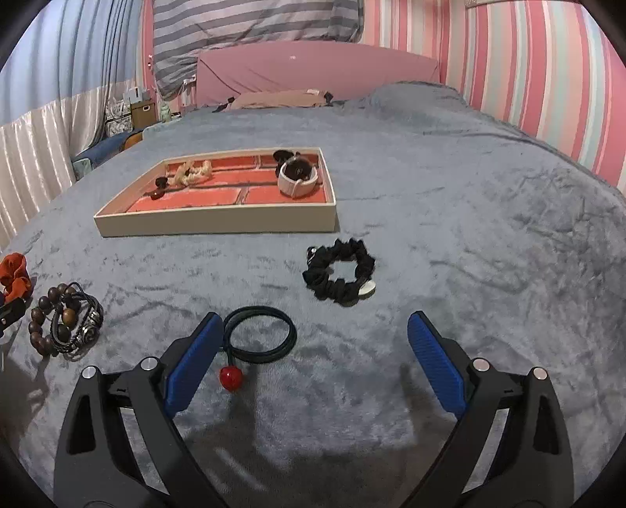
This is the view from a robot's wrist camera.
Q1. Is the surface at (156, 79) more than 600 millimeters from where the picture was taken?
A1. yes

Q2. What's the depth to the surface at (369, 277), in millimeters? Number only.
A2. 208

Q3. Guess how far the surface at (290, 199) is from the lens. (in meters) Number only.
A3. 0.328

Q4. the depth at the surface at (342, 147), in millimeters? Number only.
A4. 560

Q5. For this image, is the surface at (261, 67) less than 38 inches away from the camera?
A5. no

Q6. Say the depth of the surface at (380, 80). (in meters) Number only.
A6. 1.481

